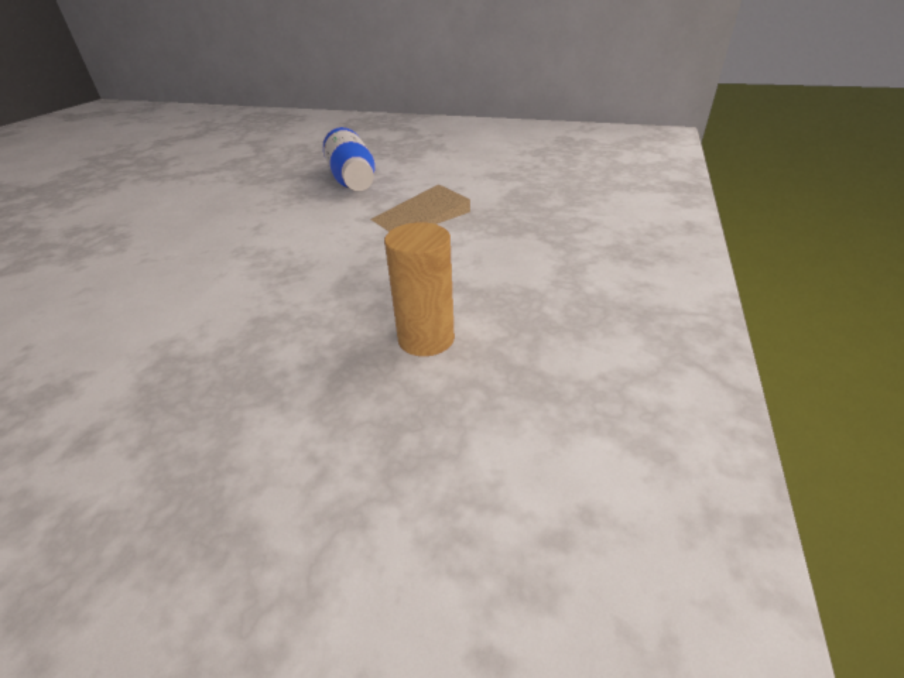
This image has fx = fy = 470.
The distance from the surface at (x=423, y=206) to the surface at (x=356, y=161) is 85 mm.
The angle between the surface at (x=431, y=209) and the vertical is 81°.
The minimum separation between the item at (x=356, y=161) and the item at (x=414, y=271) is 229 mm.
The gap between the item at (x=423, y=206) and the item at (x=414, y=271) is 128 mm.
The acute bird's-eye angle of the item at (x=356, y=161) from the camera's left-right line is 70°.
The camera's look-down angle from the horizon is 39°.
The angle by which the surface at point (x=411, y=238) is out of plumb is 90°.
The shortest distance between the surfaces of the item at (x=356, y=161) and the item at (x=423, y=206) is 47 mm.
